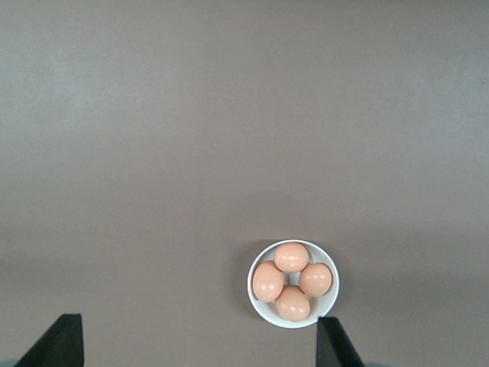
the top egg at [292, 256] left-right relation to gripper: right
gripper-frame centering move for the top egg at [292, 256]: right 95 mm, down 78 mm
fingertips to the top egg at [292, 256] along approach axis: 340 mm
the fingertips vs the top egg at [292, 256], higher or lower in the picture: lower
